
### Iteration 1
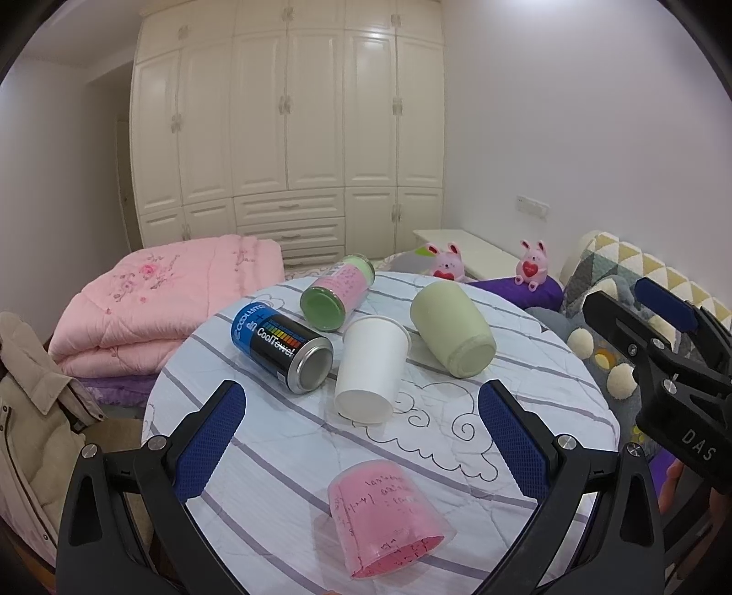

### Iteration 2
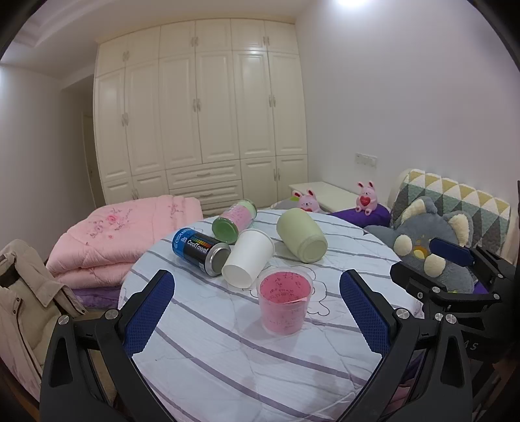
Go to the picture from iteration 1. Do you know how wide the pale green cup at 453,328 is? 7.1 cm
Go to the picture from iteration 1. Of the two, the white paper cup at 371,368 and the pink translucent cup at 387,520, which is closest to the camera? The pink translucent cup
